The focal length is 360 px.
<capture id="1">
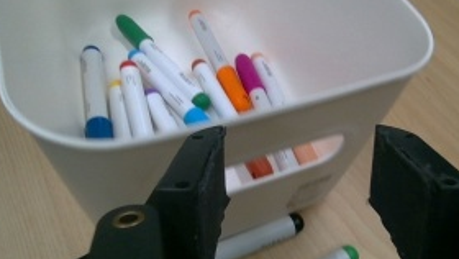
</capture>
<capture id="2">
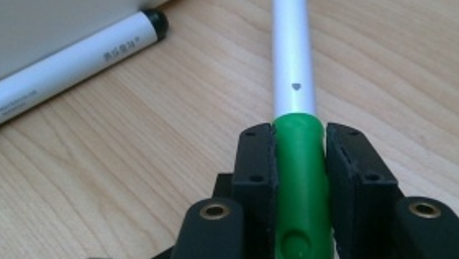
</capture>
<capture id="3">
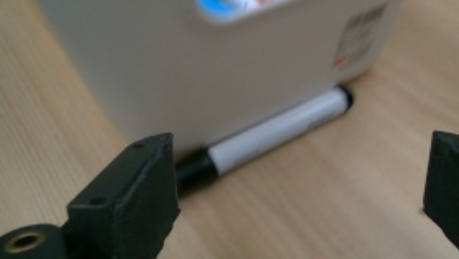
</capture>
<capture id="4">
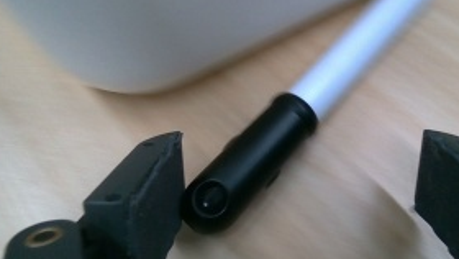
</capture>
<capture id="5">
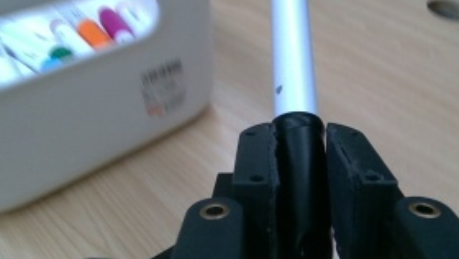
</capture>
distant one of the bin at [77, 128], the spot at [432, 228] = bin at [77, 128]
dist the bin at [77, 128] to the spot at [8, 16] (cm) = 6.5
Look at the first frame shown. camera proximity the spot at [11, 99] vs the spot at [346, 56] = spot at [11, 99]
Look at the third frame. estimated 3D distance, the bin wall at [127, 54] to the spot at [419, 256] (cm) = 15.0
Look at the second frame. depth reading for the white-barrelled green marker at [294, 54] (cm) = 12.8
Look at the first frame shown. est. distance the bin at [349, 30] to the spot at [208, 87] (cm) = 12.7
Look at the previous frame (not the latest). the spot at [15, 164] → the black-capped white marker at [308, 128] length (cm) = 9.2
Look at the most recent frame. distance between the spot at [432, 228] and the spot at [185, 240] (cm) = 4.4
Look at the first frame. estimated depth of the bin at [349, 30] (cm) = 22.0
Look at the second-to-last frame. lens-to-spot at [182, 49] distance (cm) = 10.4
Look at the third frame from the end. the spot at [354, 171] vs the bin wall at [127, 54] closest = bin wall at [127, 54]
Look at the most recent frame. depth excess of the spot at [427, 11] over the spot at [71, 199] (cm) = 13.6
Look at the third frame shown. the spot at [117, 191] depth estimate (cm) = 7.0
